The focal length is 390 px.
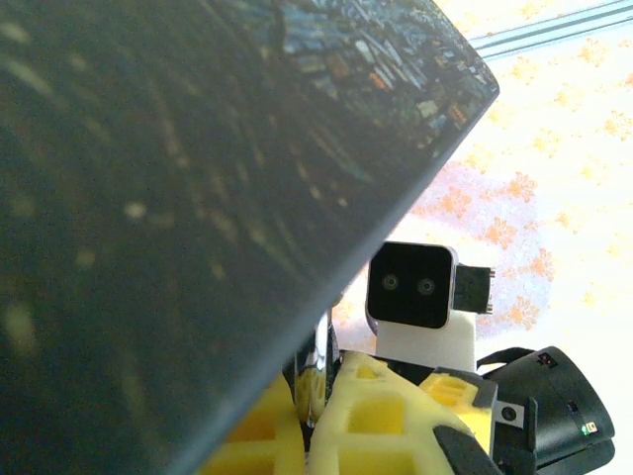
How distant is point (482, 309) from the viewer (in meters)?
0.186

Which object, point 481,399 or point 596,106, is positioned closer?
point 481,399

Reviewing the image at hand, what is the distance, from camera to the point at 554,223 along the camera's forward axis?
0.678 m

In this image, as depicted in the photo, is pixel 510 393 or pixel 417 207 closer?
pixel 510 393

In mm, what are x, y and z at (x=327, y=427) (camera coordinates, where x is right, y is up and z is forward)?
(3, -31, 63)

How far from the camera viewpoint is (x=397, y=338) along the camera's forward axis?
199mm

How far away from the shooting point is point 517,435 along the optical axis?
0.170 meters

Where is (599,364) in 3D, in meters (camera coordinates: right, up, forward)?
(0.477, -0.209, 0.638)

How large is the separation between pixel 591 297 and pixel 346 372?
2.431ft

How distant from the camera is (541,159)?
2.283 ft

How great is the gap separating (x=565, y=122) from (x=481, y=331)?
40.8cm

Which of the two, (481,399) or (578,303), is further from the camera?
(578,303)

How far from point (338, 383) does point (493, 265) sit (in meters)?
0.679

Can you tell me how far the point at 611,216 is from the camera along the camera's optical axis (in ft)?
2.188

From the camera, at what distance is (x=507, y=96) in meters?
0.718

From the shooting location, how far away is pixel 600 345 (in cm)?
64.1

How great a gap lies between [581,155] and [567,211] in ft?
0.345

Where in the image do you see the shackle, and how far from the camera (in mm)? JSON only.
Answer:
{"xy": [319, 364], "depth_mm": 76}
